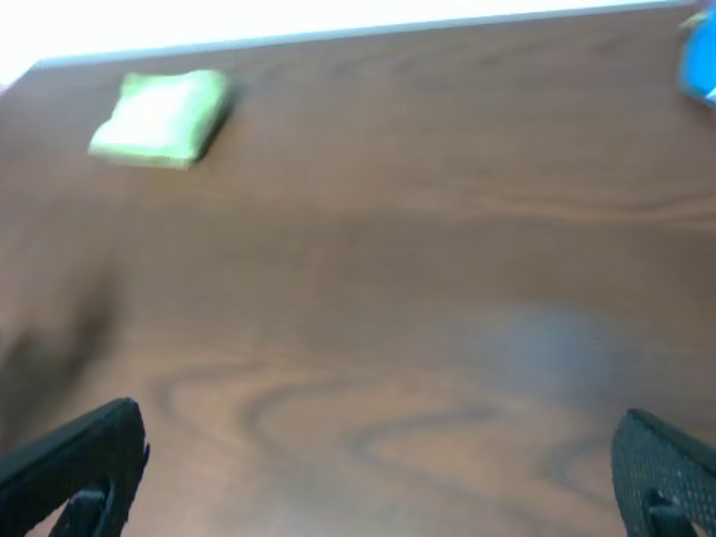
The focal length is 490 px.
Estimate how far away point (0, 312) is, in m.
0.550
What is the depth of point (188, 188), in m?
0.593
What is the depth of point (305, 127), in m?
0.608
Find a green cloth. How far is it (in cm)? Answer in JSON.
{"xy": [155, 132], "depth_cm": 60.9}
